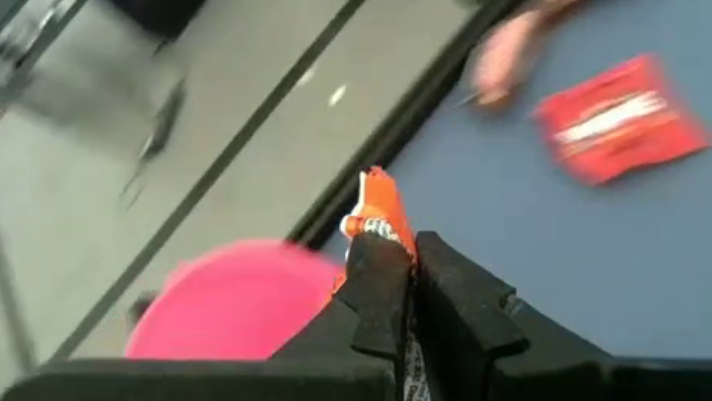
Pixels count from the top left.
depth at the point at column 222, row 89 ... 187cm.
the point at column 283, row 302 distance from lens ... 27cm.
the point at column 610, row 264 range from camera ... 29cm.
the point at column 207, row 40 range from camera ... 205cm.
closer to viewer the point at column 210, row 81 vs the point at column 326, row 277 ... The point at column 326, row 277.
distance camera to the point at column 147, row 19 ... 209cm.
